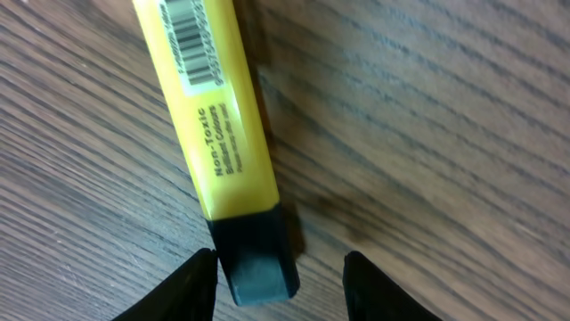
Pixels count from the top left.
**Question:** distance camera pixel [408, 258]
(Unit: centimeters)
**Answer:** around 10.8 cm

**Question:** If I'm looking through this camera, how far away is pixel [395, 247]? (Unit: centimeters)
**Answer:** around 10.6 cm

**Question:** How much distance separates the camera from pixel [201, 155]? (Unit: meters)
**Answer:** around 0.080 m

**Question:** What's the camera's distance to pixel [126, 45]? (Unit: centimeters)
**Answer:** around 8.9 cm

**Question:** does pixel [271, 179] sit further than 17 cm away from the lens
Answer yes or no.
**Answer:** no

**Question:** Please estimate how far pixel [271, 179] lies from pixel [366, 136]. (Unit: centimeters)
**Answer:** around 3.5 cm

